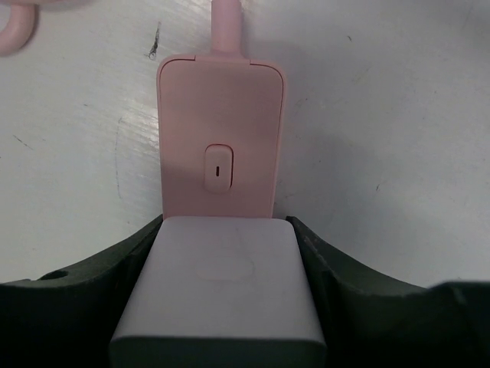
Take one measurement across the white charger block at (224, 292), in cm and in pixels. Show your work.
Real size ≈ 4.9 cm
Opposite edges: (132, 292), (310, 292)
Apparent size = 310 - 132 = 178 px
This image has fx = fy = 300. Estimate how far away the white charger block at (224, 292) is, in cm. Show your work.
Distance from the camera = focal length · real size / apparent size = 300 · 4.9 / 178 = 8.3 cm
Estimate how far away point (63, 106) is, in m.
0.12
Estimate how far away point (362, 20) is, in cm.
10.8
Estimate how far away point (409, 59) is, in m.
0.11
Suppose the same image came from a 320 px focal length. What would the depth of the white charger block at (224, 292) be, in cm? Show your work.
Distance from the camera = focal length · real size / apparent size = 320 · 4.9 / 178 = 8.8 cm
